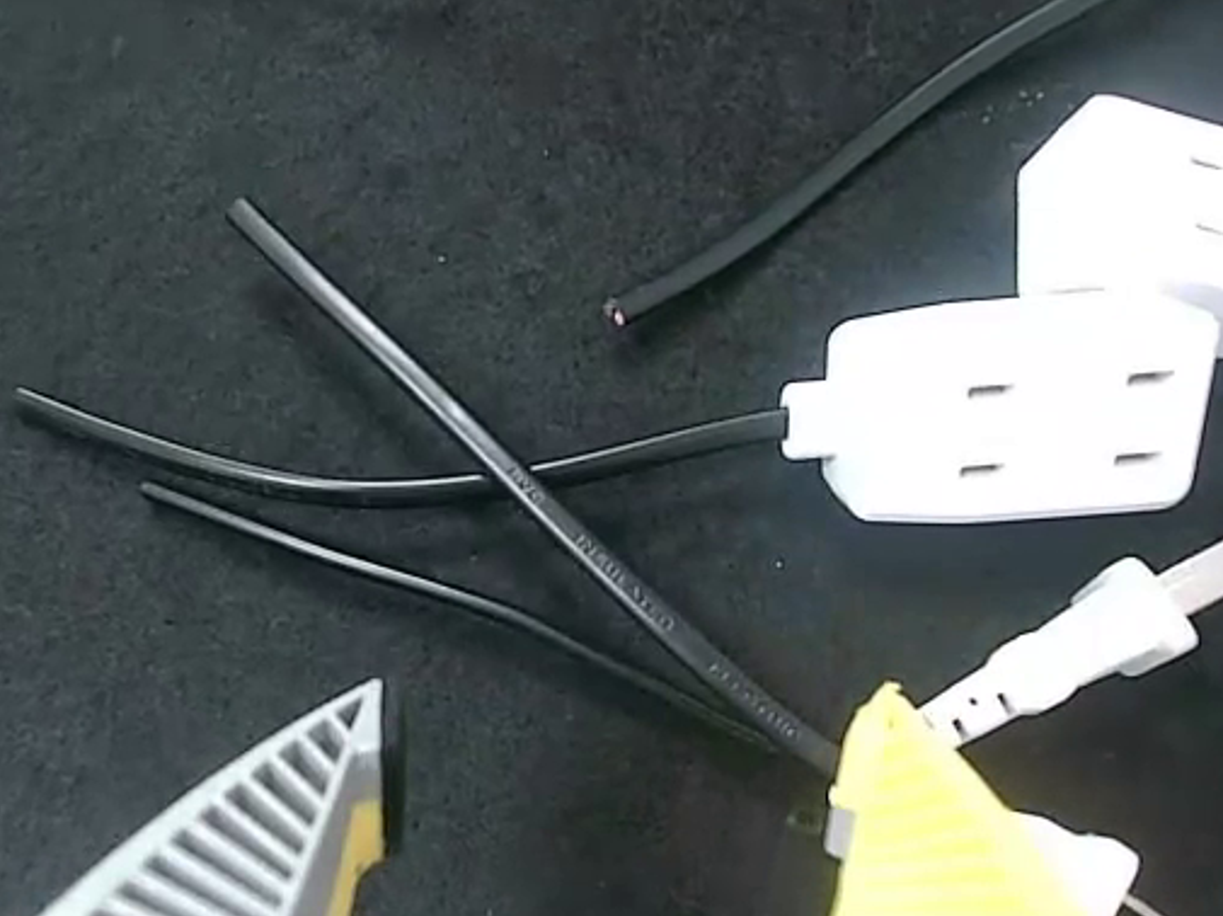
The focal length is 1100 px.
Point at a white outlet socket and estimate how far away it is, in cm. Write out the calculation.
Location: (1011, 410)
Opposite edges: (994, 300), (1008, 520)
Size in pixels = √((1008 - 994)² + (520 - 300)²) = 220 px
Real size ≈ 3.2 cm
Depth = focal length × real size / size in pixels = 1100 × 3.2 / 220 = 16.0 cm
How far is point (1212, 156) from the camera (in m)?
0.168
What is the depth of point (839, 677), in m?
0.170
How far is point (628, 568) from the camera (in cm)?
17.6
